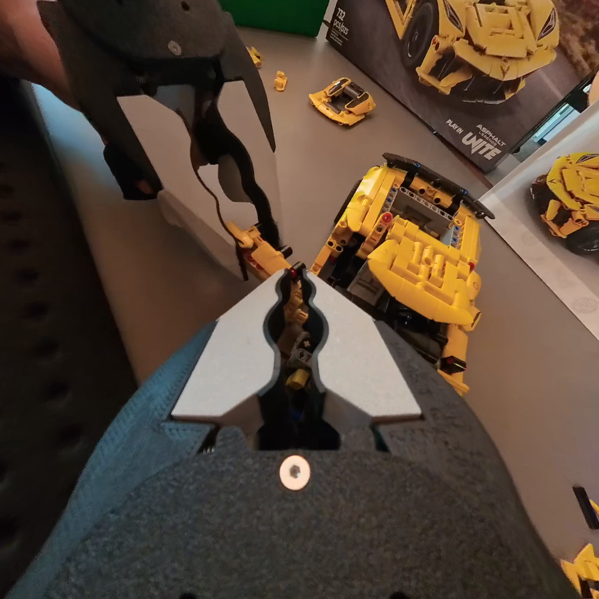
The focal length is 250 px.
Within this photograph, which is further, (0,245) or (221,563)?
(0,245)

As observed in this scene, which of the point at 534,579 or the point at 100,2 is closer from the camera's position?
the point at 534,579

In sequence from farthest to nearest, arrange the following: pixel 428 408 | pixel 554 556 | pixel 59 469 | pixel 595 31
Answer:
pixel 595 31, pixel 554 556, pixel 59 469, pixel 428 408

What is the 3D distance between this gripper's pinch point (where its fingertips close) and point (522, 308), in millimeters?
273

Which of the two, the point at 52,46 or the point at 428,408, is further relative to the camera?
the point at 52,46

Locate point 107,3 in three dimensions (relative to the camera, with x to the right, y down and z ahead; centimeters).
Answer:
(-8.1, -12.5, 10.6)

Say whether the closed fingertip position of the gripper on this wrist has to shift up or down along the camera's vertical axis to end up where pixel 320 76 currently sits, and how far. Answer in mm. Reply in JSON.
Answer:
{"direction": "up", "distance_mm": 335}

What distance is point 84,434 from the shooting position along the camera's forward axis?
11.1 centimetres

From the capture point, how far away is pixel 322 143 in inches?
12.20

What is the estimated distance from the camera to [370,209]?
19.1 centimetres

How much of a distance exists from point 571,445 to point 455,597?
276 mm

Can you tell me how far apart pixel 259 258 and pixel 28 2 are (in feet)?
0.521

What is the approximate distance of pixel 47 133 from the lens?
0.199m

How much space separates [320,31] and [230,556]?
0.718 meters

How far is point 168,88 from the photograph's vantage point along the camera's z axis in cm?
13.9

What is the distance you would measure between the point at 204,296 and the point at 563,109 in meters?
0.531

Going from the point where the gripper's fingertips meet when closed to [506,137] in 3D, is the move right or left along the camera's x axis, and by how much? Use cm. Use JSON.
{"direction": "right", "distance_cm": 29.8}

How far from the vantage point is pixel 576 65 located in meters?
0.295

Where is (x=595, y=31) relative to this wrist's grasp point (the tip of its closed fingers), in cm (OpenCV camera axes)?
(32.6, -28.0, 12.4)

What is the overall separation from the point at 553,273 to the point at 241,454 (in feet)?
1.334

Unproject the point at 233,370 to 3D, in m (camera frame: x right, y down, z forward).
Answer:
(-0.020, 0.022, 0.076)

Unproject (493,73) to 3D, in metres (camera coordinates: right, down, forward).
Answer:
(0.264, -0.307, 0.342)

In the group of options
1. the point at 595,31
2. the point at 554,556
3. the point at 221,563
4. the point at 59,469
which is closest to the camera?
the point at 221,563

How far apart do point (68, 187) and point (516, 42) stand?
521 mm

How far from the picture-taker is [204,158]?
18.1 centimetres

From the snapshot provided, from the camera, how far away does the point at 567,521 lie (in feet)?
0.579

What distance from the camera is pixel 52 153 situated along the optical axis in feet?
0.618
